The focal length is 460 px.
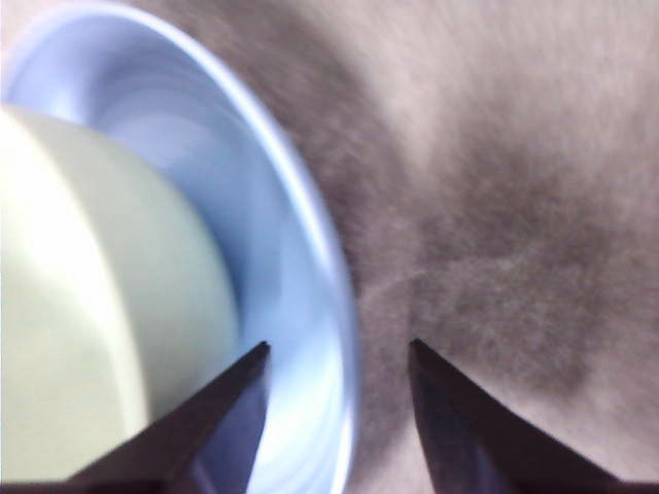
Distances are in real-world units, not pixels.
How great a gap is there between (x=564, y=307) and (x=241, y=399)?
72 millimetres

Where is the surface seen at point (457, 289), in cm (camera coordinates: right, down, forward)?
(3.0, 1.1, 11.5)

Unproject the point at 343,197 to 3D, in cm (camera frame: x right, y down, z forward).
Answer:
(0.2, -1.3, 12.7)

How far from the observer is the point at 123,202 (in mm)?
109

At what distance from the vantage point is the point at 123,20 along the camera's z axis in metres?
0.14

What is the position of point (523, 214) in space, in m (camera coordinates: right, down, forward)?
(0.041, -0.007, 0.102)

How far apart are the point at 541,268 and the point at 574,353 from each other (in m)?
0.02

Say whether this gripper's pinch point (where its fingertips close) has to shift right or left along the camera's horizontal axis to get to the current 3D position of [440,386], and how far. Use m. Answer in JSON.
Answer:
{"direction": "right", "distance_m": 0.020}

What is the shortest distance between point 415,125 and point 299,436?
10.1 cm

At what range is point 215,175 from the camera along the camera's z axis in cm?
14.5

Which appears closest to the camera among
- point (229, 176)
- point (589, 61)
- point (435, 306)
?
point (589, 61)

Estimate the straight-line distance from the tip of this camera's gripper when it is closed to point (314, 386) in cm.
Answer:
2.2

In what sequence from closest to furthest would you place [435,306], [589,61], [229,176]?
[589,61] < [435,306] < [229,176]

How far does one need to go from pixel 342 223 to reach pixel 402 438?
2.52 inches

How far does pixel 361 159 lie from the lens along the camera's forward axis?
12.2cm

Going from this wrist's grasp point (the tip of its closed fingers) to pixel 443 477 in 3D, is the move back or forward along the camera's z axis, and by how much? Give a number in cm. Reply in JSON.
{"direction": "back", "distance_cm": 2.8}

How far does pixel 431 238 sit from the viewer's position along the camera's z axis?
11.6 cm

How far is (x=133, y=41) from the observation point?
144 millimetres

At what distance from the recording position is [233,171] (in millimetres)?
140

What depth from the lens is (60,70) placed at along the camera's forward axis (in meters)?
0.17

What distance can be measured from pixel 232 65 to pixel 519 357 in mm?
113

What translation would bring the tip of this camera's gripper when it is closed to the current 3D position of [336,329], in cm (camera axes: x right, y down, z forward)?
(-0.1, -0.7, 0.2)

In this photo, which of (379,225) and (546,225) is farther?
(379,225)

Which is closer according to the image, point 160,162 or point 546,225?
point 546,225

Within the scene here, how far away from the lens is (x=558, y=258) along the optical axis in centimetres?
10.0

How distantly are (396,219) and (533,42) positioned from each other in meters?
0.05
